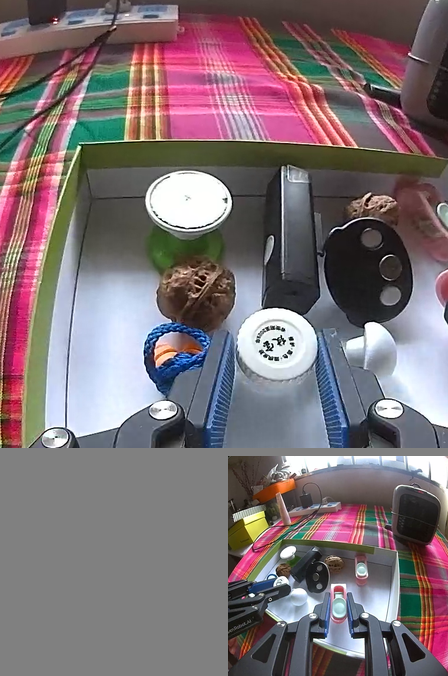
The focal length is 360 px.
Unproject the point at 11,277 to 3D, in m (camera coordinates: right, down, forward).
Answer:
(-0.100, 0.022, 0.147)

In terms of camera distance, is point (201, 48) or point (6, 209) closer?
point (6, 209)

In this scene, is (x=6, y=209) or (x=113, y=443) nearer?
(x=113, y=443)

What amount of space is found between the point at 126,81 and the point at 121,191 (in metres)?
0.140

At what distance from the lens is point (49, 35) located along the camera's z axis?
0.316m

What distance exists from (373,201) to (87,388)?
0.484 ft

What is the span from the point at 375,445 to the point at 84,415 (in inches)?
3.84

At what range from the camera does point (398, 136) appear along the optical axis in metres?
0.264

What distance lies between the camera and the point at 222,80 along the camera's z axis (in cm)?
28.2

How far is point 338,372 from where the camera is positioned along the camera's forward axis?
0.290ft

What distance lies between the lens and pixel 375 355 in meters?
0.112

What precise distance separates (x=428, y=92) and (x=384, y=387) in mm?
245

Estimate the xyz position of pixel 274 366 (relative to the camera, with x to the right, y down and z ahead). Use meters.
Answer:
(0.015, 0.044, 0.105)

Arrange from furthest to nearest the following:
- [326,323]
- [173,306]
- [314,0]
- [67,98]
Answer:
[314,0] > [67,98] > [326,323] > [173,306]

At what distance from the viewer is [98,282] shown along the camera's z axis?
0.488 ft

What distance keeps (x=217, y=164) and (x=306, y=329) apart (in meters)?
0.093

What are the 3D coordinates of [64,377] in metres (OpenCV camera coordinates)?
(-0.060, 0.055, 0.116)

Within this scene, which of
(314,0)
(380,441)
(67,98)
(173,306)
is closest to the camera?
(380,441)

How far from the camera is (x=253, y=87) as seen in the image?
279 millimetres

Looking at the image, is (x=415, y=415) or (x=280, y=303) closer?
(x=415, y=415)

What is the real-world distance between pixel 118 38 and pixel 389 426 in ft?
1.279

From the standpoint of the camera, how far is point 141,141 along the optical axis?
6.39 inches

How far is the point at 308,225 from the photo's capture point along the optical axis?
146 mm
